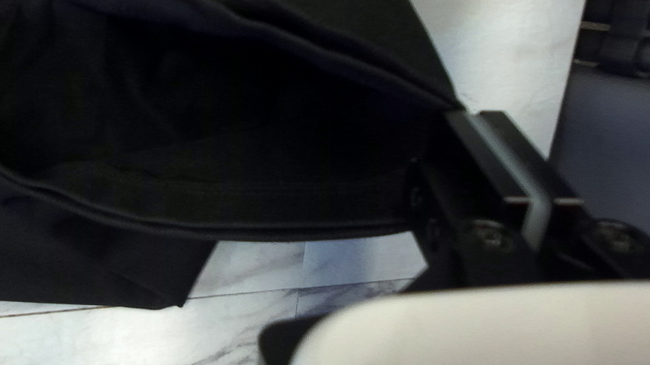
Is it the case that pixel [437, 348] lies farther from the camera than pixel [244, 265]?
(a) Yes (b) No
b

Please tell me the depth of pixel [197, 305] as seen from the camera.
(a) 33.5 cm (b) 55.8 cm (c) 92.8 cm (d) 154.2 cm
a

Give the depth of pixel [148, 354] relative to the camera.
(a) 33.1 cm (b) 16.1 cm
a

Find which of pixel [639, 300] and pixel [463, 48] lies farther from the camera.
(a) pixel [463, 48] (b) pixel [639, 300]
a

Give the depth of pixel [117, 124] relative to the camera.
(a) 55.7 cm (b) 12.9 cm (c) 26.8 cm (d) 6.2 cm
c

